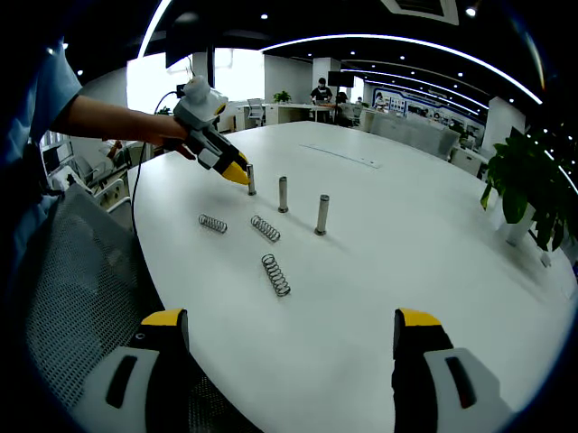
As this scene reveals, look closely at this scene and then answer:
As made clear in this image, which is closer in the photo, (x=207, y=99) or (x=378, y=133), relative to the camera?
(x=207, y=99)

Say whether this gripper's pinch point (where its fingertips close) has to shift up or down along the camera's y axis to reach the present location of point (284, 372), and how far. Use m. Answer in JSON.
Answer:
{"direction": "down", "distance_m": 0.063}

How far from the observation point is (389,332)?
0.149 m

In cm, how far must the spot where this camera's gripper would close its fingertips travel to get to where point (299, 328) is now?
5.0

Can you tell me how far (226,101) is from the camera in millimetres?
248

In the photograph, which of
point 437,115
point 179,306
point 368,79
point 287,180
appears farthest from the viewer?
point 368,79

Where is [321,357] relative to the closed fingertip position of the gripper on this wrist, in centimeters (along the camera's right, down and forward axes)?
(2.1, 5.6, 1.0)

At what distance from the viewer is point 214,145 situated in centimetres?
27.2

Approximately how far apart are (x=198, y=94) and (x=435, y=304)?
0.417m

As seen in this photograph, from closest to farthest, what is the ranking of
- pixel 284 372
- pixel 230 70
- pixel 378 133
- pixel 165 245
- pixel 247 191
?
pixel 284 372 < pixel 165 245 < pixel 247 191 < pixel 378 133 < pixel 230 70

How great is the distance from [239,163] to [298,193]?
12.4 centimetres

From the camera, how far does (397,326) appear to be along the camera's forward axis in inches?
3.32

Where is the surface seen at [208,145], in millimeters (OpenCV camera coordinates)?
(-130, -121, 257)

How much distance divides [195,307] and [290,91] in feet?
20.701

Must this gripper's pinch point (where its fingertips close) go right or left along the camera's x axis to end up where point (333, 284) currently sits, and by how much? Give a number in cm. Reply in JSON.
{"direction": "right", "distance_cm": 4.2}

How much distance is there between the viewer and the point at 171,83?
8.690ft

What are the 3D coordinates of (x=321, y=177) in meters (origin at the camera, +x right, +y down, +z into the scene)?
(0.066, -0.106, 0.423)

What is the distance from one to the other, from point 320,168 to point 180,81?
4.560m

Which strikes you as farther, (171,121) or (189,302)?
(171,121)

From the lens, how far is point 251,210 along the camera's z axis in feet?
1.024

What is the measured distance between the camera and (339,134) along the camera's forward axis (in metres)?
0.863

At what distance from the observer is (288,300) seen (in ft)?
0.602

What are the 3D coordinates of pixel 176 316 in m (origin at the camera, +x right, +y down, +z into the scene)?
(-0.064, 0.051, 0.082)

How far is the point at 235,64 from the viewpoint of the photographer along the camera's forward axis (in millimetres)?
3418

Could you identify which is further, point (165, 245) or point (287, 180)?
point (287, 180)

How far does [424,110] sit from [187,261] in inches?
295.30

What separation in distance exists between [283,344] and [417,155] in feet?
3.043
